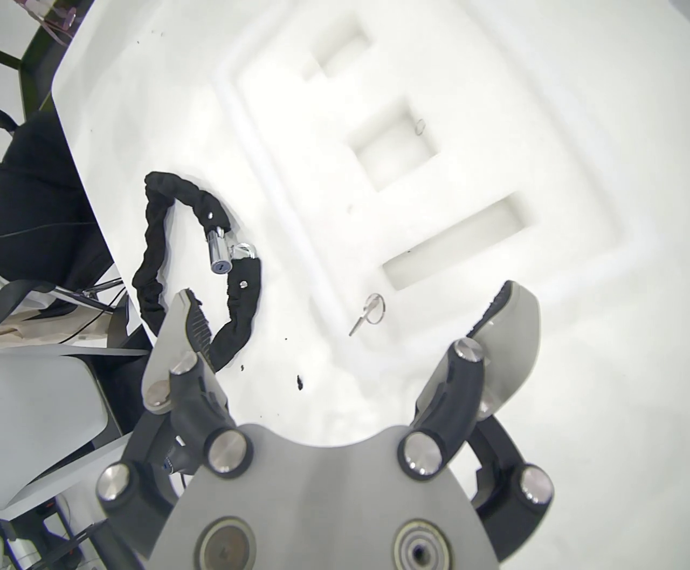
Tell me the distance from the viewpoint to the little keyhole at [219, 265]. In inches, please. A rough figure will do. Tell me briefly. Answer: Roughly 10 inches.
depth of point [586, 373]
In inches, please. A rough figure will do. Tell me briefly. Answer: Around 7 inches.
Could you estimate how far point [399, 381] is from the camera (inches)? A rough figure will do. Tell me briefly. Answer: Depth: 9 inches.
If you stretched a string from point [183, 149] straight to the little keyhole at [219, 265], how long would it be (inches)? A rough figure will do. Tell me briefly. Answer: approx 7 inches
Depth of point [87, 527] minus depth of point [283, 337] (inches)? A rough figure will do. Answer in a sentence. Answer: Point [87, 527] is farther by 47 inches.
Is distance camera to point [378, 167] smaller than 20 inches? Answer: yes
